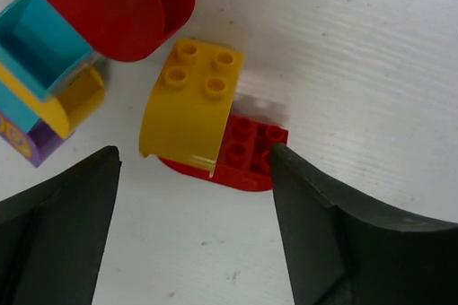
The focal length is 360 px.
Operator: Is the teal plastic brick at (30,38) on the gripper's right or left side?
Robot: Pretty sure it's left.
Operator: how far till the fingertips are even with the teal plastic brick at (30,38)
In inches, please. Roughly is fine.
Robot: 1 in forward.
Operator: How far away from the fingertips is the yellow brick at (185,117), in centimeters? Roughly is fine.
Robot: My estimate: 2 cm.
